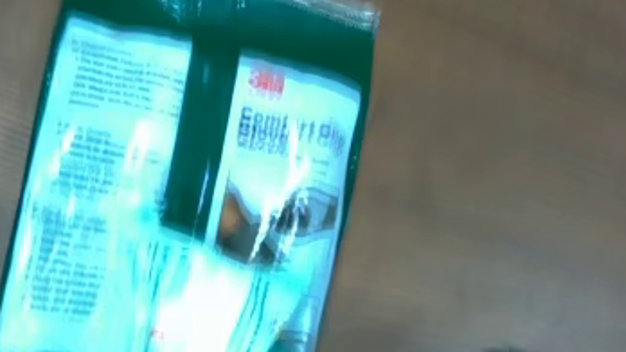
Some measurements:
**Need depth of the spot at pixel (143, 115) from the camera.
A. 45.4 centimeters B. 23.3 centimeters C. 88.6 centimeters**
B. 23.3 centimeters

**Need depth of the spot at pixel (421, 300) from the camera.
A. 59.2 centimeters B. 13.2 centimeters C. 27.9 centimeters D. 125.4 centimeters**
C. 27.9 centimeters

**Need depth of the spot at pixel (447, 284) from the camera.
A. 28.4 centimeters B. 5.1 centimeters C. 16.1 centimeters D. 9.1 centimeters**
A. 28.4 centimeters

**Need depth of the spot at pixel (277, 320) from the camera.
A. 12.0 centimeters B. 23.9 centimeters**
B. 23.9 centimeters

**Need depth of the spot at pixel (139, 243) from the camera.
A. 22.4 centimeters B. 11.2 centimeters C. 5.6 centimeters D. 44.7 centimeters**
A. 22.4 centimeters

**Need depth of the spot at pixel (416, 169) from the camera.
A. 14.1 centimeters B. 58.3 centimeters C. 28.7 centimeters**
C. 28.7 centimeters

